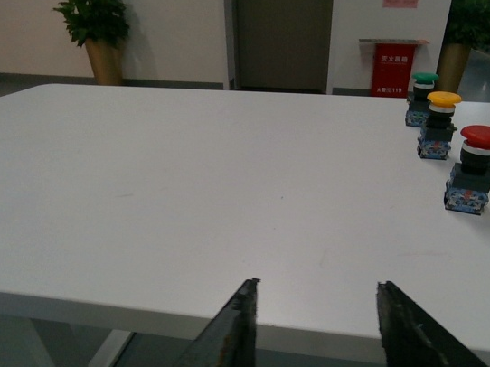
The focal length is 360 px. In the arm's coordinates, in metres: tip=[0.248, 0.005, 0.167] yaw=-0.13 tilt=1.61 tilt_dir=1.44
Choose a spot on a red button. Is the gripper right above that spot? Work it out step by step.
Red button: at (483, 136)
Going straight down, the gripper lands: below the image
Error right in the image ≈ 0.155 m
Error up in the image ≈ 0.207 m
Image right, in the arm's axes = (cos(yaw), sin(yaw)) = (cos(-0.13), sin(-0.13)) = (0.992, -0.130)
Image up, in the arm's axes = (-sin(yaw), cos(yaw)) = (0.130, 0.992)
Move = error right × image right + error up × image up = 0.155 × (0.992, -0.130) + 0.207 × (0.130, 0.992) = (0.181, 0.185) m
Target = tip + move = (0.248, 0.005) + (0.181, 0.185) = (0.429, 0.190) m
Distance to move = √(0.181² + 0.185²) = 0.259 m
Lined up (within 0.02 m)? 0.259 ≥ 0.02, so no
